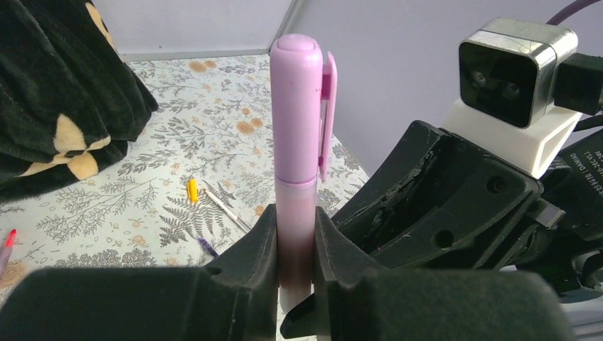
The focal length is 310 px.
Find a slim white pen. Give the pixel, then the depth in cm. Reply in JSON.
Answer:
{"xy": [226, 210], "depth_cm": 54.4}

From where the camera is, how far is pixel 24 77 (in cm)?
32.3

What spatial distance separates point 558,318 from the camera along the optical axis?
3.3 centimetres

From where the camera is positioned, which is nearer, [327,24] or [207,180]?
[207,180]

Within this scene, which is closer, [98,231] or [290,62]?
[290,62]

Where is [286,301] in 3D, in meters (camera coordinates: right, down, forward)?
(-0.007, 0.055, 0.130)

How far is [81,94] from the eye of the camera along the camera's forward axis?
1.229 feet

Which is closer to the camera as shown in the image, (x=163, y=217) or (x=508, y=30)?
(x=508, y=30)

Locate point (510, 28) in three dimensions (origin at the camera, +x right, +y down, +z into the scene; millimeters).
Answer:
(96, -67, 140)

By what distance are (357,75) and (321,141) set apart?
772 millimetres

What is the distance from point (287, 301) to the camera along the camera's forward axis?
0.130 m

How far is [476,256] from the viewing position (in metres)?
0.136

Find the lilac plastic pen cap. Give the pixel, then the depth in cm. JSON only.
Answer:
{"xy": [299, 99], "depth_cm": 8.0}

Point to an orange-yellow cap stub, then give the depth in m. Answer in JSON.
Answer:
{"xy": [192, 190], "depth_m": 0.532}

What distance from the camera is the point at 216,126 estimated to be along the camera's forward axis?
653 mm

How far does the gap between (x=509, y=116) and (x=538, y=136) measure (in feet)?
0.052

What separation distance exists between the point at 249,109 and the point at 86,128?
0.382 metres

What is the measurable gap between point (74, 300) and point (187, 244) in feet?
1.597

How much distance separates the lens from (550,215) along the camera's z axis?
5.19 inches

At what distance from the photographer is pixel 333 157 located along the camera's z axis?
77.6 centimetres
